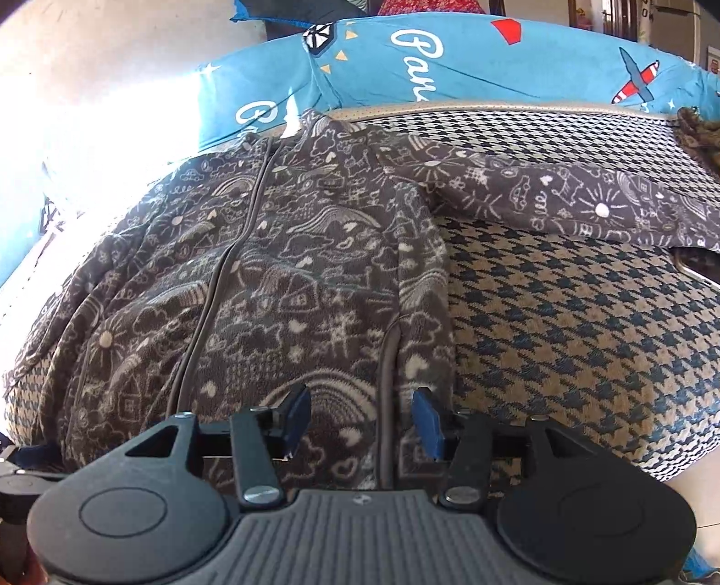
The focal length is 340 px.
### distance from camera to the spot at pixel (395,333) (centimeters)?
around 19.9cm

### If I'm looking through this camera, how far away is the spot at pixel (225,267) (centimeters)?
around 27.4cm

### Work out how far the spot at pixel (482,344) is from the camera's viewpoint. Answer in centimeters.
around 20.5cm

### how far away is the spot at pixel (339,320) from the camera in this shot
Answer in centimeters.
around 20.9cm

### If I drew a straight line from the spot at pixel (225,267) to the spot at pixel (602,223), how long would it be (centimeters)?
around 34.0cm

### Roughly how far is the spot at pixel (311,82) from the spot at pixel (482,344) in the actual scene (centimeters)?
around 50.4cm

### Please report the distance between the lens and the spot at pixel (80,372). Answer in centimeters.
around 23.5cm

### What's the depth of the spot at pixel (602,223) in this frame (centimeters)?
around 25.4cm

